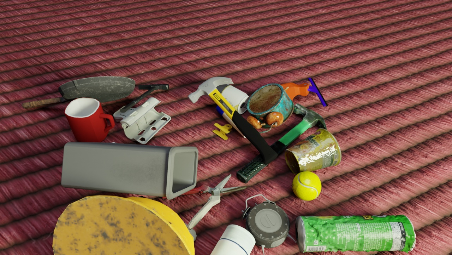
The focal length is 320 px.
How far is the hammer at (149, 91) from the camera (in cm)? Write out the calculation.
Edges: (120, 110), (168, 84)
Actual size across the view ≈ 14.9 cm
Apparent size = √((168 - 120)² + (110 - 84)²) = 55 px
Depth = focal length · actual size / apparent size = 320 · 14.9 / 55 = 86.7 cm
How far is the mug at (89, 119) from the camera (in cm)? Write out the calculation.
Edges: (67, 119), (113, 119)
Actual size across the view ≈ 12.3 cm
Apparent size = 113 - 67 = 46 px
Depth = focal length · actual size / apparent size = 320 · 12.3 / 46 = 85.6 cm
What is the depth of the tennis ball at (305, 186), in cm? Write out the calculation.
Edges: (306, 171), (306, 200)
Actual size across the view ≈ 6.8 cm
Apparent size = 200 - 171 = 29 px
Depth = focal length · actual size / apparent size = 320 · 6.8 / 29 = 75.0 cm
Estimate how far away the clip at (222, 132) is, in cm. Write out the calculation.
Edges: (213, 124), (230, 131)
Actual size across the view ≈ 5.0 cm
Apparent size = √((230 - 213)² + (131 - 124)²) = 18 px
Depth = focal length · actual size / apparent size = 320 · 5.0 / 18 = 88.9 cm
